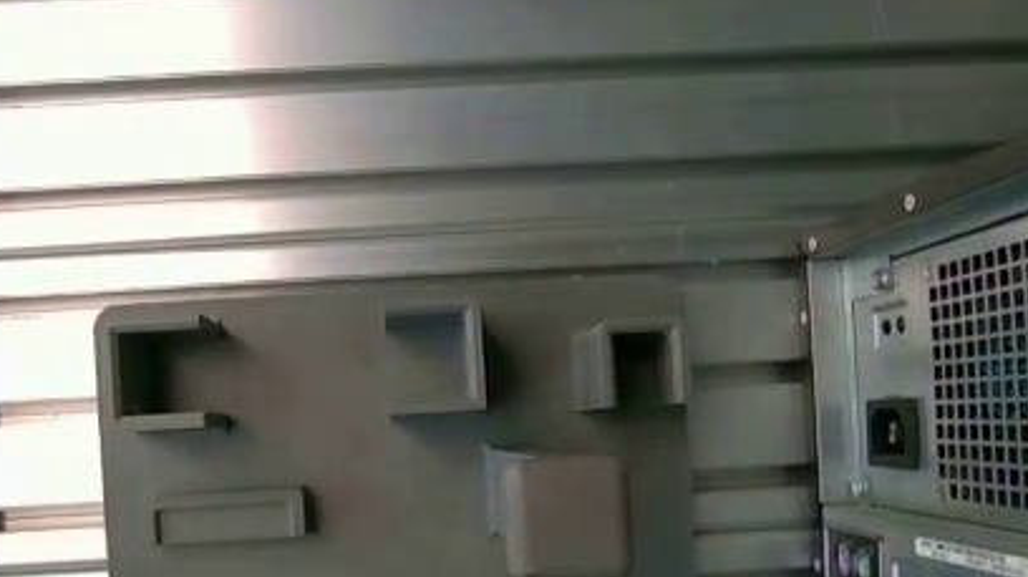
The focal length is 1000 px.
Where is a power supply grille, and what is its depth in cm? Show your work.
Pixel: (1006, 303)
Endpoints: (1005, 243), (1018, 509)
Size in pixels = sqrt((1018 - 1005)^2 + (509 - 243)^2) = 266 px
Physical size ≈ 7.5 cm
Distance from the camera = focal length * physical size / size in pixels = 1000 * 7.5 / 266 = 28.2 cm
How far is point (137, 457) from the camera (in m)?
0.369
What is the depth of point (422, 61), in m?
0.378
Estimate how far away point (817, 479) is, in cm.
38.2
